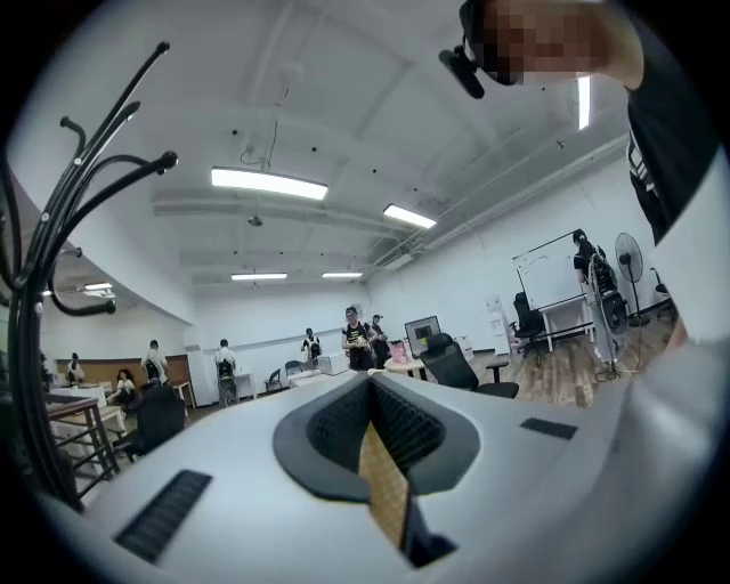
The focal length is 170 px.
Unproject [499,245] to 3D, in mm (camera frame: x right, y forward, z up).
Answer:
(2781, 3003, 953)

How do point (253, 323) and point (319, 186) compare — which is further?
point (253, 323)

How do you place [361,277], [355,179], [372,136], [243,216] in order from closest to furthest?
[372,136] → [243,216] → [355,179] → [361,277]

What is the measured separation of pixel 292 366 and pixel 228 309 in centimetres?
232.6

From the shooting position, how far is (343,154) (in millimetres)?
2095

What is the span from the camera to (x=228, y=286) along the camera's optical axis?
393.7 centimetres

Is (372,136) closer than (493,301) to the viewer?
Yes

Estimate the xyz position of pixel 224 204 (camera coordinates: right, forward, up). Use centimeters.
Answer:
(-217.6, 203.2, 133.5)

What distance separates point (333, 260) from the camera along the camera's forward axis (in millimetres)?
4820

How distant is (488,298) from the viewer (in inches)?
123.72

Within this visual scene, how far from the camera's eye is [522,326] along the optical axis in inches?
100.73

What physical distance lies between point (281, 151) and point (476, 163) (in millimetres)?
3299

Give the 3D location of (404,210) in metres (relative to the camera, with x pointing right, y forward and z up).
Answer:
(0.580, 2.411, 1.219)

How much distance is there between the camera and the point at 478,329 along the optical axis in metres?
3.406

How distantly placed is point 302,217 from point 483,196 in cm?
374.3

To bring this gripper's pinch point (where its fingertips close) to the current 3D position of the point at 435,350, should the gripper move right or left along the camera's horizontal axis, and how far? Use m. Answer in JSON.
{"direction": "right", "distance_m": 0.730}

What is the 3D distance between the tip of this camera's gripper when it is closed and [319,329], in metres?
5.360

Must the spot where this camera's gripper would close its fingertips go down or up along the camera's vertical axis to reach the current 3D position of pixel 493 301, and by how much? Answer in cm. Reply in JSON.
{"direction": "down", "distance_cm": 15.9}

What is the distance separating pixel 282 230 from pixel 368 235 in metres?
2.015

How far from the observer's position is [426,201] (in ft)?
11.252

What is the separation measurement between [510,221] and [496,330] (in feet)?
7.341

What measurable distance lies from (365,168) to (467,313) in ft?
11.902

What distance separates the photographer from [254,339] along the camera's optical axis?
13.253 feet

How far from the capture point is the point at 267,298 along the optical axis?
14.760 feet

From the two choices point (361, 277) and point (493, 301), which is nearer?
point (493, 301)

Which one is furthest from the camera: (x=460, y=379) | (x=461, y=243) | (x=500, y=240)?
(x=461, y=243)

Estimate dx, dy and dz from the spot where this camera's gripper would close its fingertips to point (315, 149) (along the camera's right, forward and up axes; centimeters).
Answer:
(-69.8, 180.5, 199.6)
